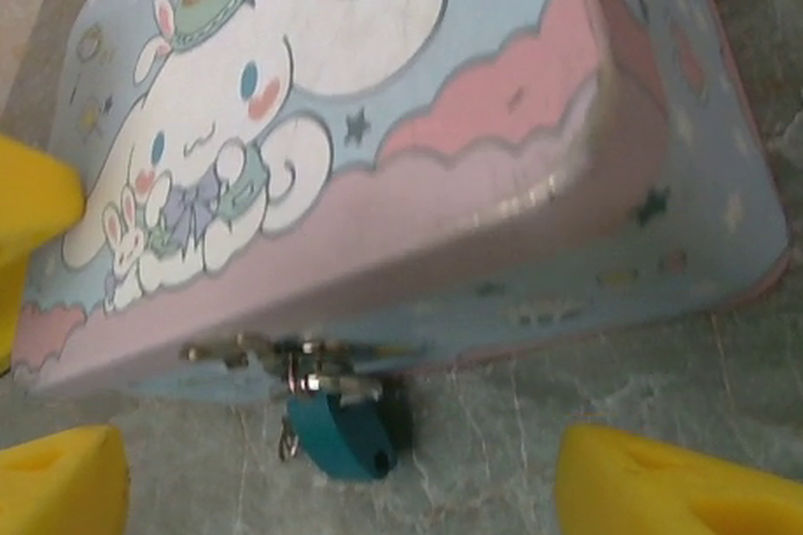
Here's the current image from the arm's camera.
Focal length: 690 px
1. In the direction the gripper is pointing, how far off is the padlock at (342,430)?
Approx. 1.9 in
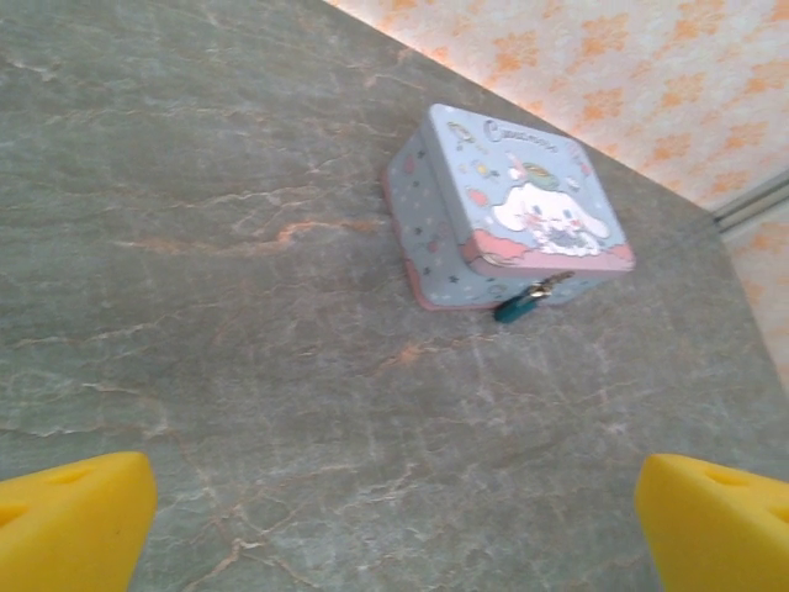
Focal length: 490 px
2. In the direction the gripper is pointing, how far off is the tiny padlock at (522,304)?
Approx. 10.2 in
